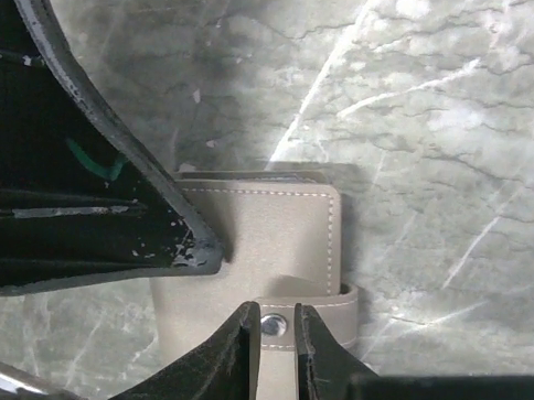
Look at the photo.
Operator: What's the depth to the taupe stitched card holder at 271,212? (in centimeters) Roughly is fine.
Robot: 17 centimetres
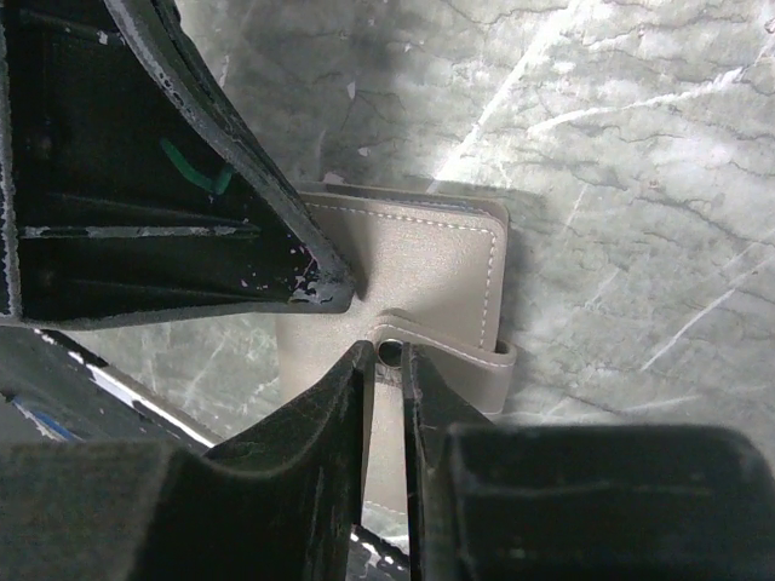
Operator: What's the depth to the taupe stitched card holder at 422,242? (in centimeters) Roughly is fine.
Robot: 14 centimetres
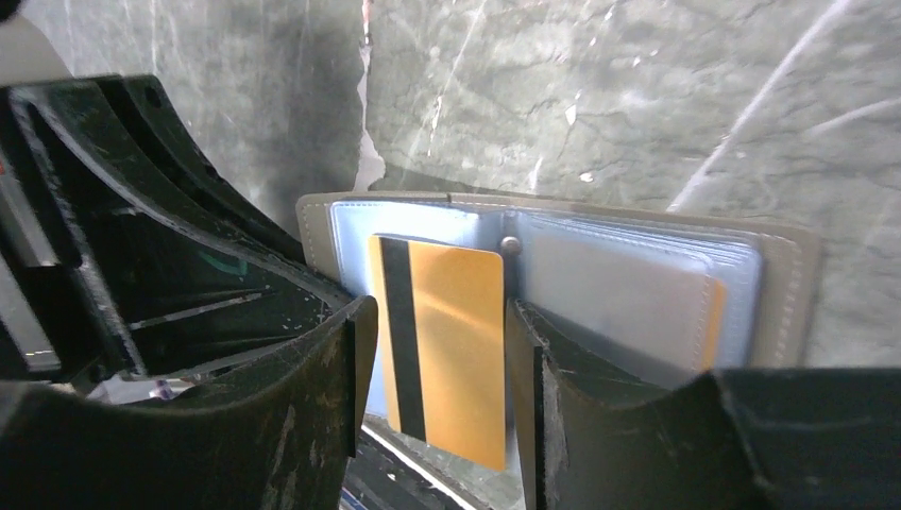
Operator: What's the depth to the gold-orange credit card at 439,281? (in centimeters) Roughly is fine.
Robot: 16 centimetres
